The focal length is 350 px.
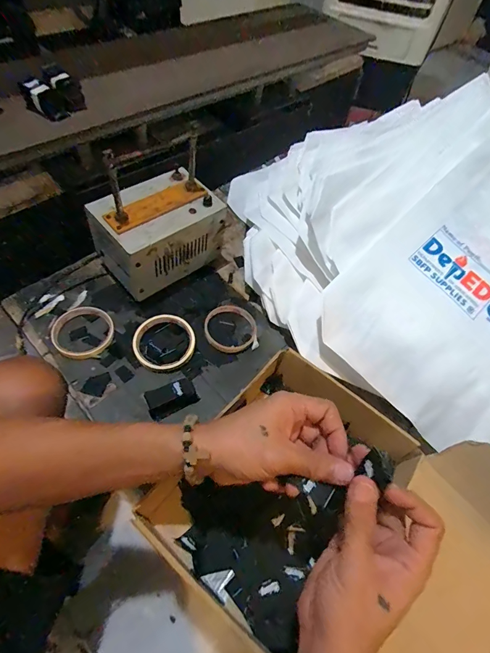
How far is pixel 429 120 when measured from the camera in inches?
24.24

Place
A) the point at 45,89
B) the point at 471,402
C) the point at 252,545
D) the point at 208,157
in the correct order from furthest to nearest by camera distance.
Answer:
1. the point at 208,157
2. the point at 45,89
3. the point at 471,402
4. the point at 252,545

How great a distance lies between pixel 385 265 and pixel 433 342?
12.9 centimetres

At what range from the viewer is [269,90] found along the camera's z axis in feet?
2.478

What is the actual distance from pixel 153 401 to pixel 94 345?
0.139 m

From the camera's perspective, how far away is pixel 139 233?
480mm

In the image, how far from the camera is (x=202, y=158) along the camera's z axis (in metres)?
0.765

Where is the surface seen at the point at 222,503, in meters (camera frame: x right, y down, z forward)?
(-0.027, 0.209, 0.418)

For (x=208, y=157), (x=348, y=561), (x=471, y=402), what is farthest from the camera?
(x=208, y=157)

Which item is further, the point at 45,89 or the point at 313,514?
the point at 45,89

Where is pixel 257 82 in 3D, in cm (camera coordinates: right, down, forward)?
(2.6, -49.7, 72.1)

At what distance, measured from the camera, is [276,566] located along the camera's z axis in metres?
0.386

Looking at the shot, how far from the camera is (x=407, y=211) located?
1.807ft

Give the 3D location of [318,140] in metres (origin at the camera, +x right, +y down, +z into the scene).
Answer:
(0.126, -0.321, 0.611)

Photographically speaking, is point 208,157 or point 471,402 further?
point 208,157

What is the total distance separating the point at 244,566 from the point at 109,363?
312 millimetres

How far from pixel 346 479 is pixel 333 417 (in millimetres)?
53

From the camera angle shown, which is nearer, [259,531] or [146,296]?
[259,531]

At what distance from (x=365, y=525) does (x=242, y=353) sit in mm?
317

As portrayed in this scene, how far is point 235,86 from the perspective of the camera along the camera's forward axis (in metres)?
0.687

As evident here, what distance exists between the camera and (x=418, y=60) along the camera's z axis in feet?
4.061

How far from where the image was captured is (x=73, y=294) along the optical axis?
22.35 inches

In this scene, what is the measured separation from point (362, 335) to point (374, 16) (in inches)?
51.62
